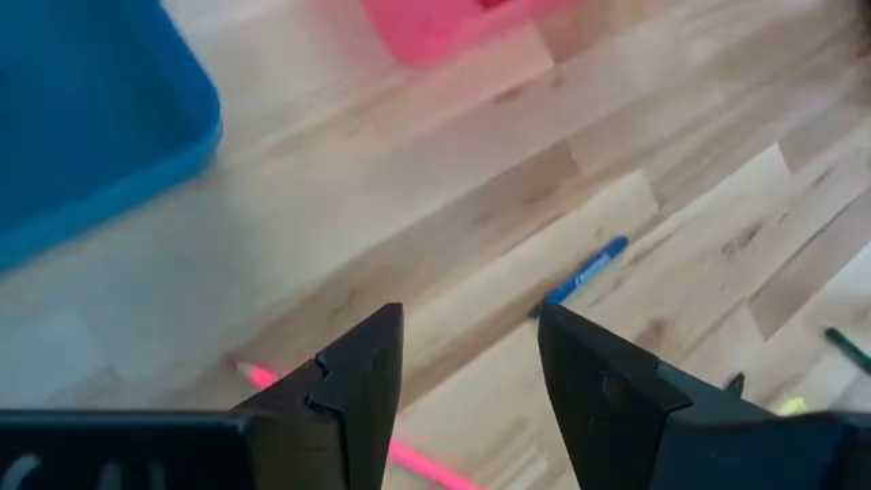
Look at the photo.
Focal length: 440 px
- On which side, left or right, of the fingers is the blue pen at <583, 272>?
Options: left | right
- right
